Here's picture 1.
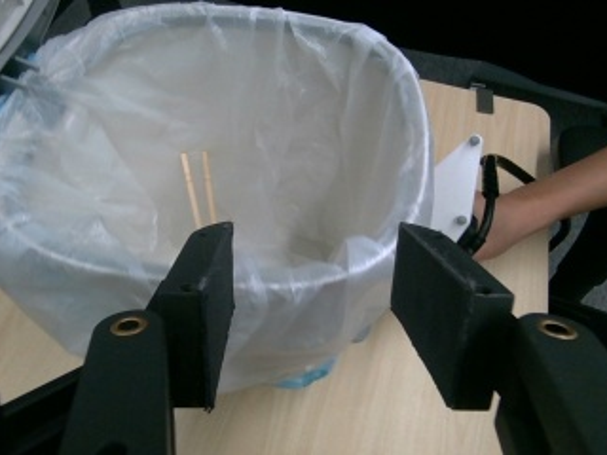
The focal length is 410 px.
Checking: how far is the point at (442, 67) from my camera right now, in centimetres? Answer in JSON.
{"answer_cm": 157.9}
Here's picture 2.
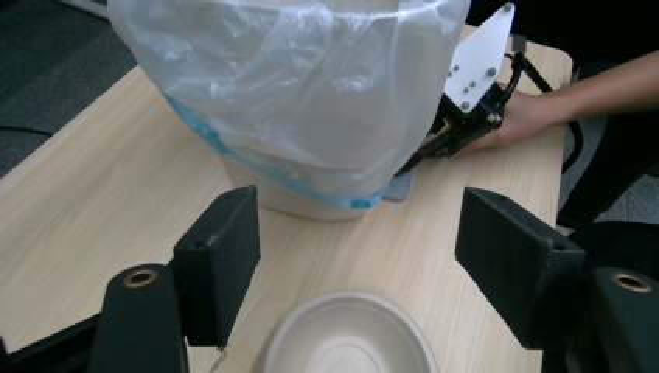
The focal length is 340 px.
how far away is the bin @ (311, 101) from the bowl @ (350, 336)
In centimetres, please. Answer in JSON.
{"answer_cm": 22.1}
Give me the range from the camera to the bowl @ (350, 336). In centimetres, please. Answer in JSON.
{"answer_cm": 30.6}
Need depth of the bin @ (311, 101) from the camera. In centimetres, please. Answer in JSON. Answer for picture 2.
{"answer_cm": 18.5}
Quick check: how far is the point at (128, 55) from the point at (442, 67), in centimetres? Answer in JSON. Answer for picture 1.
{"answer_cm": 155.1}
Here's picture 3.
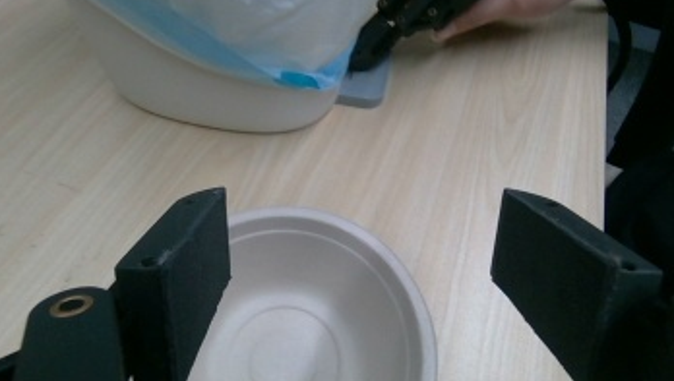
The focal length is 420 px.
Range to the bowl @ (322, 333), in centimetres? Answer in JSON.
{"answer_cm": 22.4}
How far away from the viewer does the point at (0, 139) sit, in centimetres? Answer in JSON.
{"answer_cm": 28.1}
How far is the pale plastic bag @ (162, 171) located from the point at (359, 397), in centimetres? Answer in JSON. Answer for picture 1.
{"answer_cm": 26.1}
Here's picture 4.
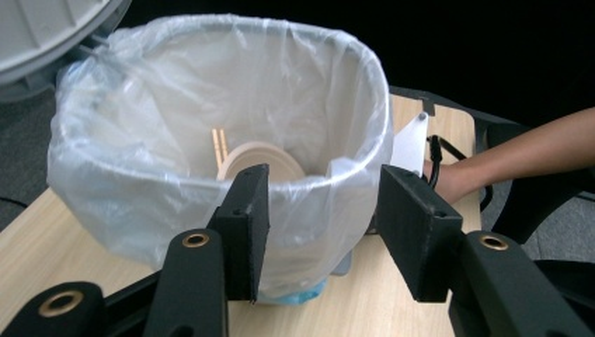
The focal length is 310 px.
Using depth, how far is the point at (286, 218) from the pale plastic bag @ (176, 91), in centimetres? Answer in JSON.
{"answer_cm": 19.0}
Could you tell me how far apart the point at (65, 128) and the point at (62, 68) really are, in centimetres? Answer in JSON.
{"answer_cm": 5.3}
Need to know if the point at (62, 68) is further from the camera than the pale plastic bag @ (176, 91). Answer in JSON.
{"answer": false}
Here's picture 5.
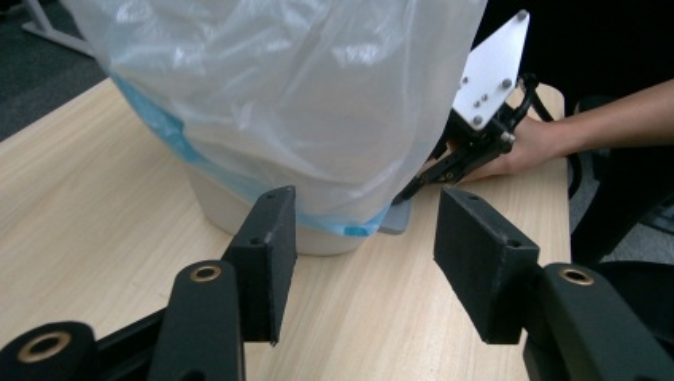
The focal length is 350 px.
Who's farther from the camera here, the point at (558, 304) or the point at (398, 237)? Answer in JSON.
{"answer": "point at (398, 237)"}
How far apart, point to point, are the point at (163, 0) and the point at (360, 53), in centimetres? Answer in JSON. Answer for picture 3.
{"answer_cm": 15.4}
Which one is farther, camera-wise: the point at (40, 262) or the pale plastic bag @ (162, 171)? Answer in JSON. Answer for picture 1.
{"answer": "pale plastic bag @ (162, 171)"}
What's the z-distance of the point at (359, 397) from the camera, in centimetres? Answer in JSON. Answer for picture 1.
{"answer_cm": 36.9}
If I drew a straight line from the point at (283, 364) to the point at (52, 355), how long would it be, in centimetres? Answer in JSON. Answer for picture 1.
{"answer_cm": 28.3}
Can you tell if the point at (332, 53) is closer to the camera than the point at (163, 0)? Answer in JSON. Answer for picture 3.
{"answer": false}
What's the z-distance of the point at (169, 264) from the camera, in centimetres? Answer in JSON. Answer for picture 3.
{"answer_cm": 6.8}
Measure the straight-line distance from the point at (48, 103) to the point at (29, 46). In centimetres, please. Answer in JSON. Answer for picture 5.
{"answer_cm": 49.2}
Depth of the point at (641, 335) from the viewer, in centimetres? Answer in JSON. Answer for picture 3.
{"answer_cm": 7.0}
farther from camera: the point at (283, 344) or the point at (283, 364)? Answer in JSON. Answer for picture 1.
{"answer": "point at (283, 364)"}
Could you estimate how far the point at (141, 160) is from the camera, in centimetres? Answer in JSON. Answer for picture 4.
{"answer_cm": 16.6}
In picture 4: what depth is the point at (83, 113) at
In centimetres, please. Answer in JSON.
{"answer_cm": 18.9}
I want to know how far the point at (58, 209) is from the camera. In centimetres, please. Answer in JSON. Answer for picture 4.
{"answer_cm": 41.3}
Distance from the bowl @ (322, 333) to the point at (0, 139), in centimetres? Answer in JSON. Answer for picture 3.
{"answer_cm": 25.7}
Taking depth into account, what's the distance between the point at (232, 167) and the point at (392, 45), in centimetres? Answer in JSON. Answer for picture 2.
{"answer_cm": 20.4}
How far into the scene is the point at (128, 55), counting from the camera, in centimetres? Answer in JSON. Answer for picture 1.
{"answer_cm": 25.3}
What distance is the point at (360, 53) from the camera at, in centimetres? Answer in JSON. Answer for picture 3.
{"answer_cm": 30.8}
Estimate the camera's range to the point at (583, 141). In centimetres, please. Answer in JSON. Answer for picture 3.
{"answer_cm": 31.1}
